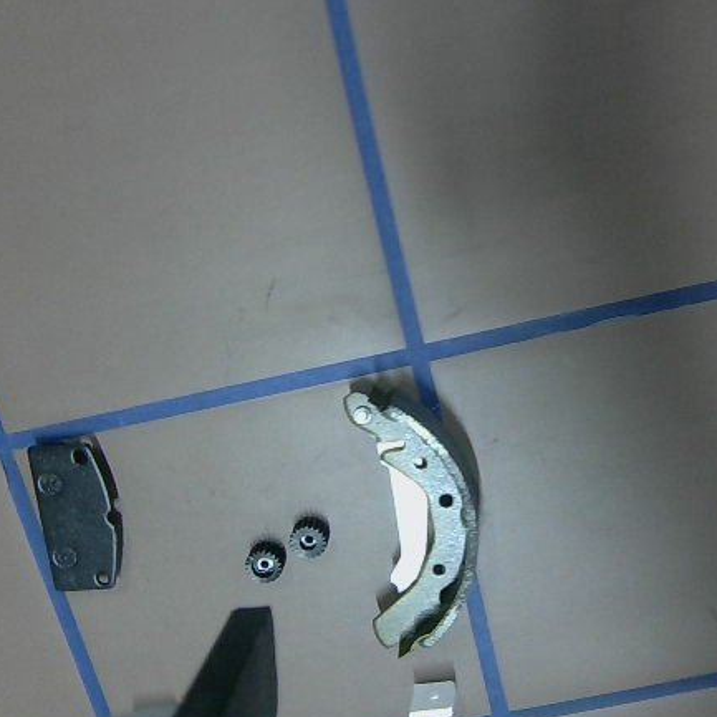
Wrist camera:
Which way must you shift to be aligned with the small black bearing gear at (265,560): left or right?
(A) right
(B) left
(B)
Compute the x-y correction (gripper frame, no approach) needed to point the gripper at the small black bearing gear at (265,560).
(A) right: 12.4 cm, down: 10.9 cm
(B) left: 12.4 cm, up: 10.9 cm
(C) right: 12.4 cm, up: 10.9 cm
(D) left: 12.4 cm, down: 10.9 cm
(D)
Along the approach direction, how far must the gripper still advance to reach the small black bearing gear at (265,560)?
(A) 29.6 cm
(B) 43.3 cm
(A)
